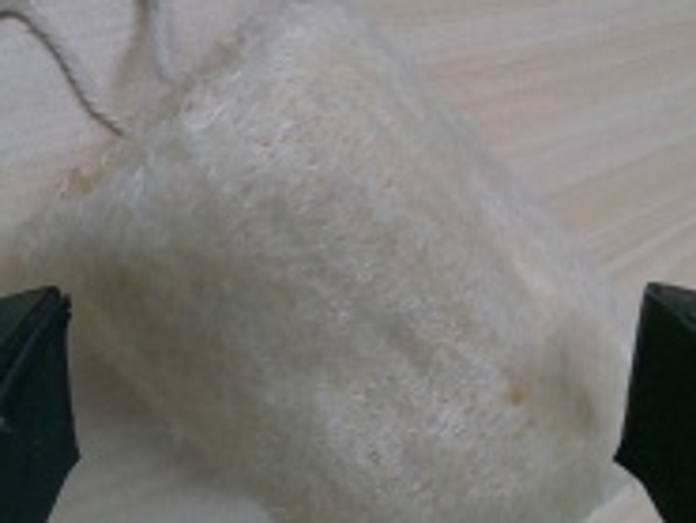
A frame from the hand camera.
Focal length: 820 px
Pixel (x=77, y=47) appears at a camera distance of 13.7 centimeters.
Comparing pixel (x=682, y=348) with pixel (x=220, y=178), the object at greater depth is pixel (x=220, y=178).
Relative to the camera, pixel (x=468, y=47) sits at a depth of 18.5 centimeters.
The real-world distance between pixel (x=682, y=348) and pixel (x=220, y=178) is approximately 6.2 centimeters.
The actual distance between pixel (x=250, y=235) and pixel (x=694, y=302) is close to 5.7 centimeters.
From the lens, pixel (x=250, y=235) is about 11.5 centimeters away.
